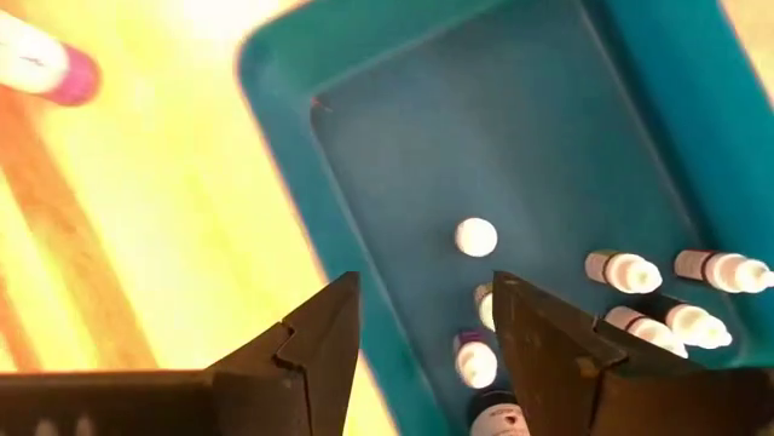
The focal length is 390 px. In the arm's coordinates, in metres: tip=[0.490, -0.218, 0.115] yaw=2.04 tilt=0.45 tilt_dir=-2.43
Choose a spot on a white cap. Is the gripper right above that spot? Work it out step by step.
White cap: pixel (477, 234)
Going straight down, the gripper lands at: (434, 267)
Offset right in the image: about 0.020 m
Offset up in the image: about 0.017 m
Image right, in the arm's axes = (cos(yaw), sin(yaw)) = (cos(2.04), sin(2.04)) = (-0.452, 0.892)
Image up, in the arm's axes = (-sin(yaw), cos(yaw)) = (-0.892, -0.452)
Move = offset right * image right + offset up * image up = 0.020 * (-0.452, 0.892) + 0.017 * (-0.892, -0.452) = (-0.024, 0.010) m
Target = tip + move = (0.490, -0.218) + (-0.024, 0.010) = (0.466, -0.208) m
Distance to move = sqrt((-0.024)^2 + 0.010^2) = 0.026 m
Lined up (within 0.02 m)? 0.026 >= 0.02, so no
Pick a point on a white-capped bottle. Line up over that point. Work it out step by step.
White-capped bottle: pixel (734, 273)
Going straight down, the gripper lands at: (434, 267)
Offset right in the image: about 0.131 m
Offset up in the image: about 0.001 m
Image right, in the arm's axes = (cos(yaw), sin(yaw)) = (cos(2.04), sin(2.04)) = (-0.452, 0.892)
Image up, in the arm's axes = (-sin(yaw), cos(yaw)) = (-0.892, -0.452)
Move = offset right * image right + offset up * image up = 0.131 * (-0.452, 0.892) + 0.001 * (-0.892, -0.452) = (-0.060, 0.116) m
Target = tip + move = (0.490, -0.218) + (-0.060, 0.116) = (0.430, -0.102) m
Distance to move = sqrt((-0.060)^2 + 0.116^2) = 0.131 m
Lined up before moving (within 0.02 m)? 0.131 >= 0.02, so no
